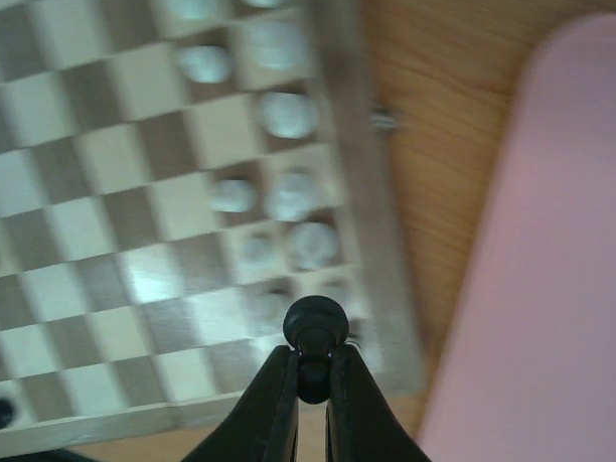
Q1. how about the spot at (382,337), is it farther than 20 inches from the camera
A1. No

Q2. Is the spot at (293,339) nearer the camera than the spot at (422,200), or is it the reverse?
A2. The spot at (293,339)

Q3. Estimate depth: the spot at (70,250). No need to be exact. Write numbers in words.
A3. Eight inches

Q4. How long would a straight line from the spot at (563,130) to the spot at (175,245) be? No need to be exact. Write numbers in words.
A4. Eight inches

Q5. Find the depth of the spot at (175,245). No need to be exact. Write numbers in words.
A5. Eight inches

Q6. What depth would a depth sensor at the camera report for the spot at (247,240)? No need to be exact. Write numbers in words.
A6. Eight inches

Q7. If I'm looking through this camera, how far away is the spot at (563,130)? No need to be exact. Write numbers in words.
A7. Eight inches

